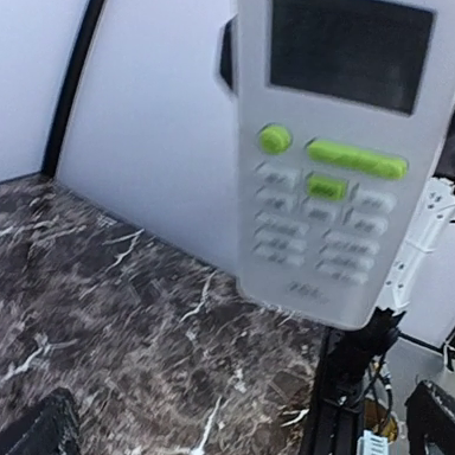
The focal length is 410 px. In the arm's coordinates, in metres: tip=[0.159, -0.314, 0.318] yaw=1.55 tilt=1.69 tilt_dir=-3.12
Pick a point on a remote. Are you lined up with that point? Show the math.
Remote: at (346, 125)
Spot straight below the gripper: (245, 412)
Offset right in the picture ≈ 0.002 m
Offset up in the picture ≈ 0.024 m
Picture right, in the arm's axes = (cos(yaw), sin(yaw)) = (cos(1.55), sin(1.55)) = (0.021, 1.000)
Picture up, in the arm's axes = (-sin(yaw), cos(yaw)) = (-1.000, 0.021)
Move = offset right × picture right + offset up × picture up = 0.002 × (0.021, 1.000) + 0.024 × (-1.000, 0.021) = (-0.024, 0.003) m
Goal = tip + move = (0.159, -0.314) + (-0.024, 0.003) = (0.135, -0.311) m
Distance to move = √((-0.024)² + 0.003²) = 0.024 m
Lined up (within 0.02 m)? 0.024 ≥ 0.02, so no
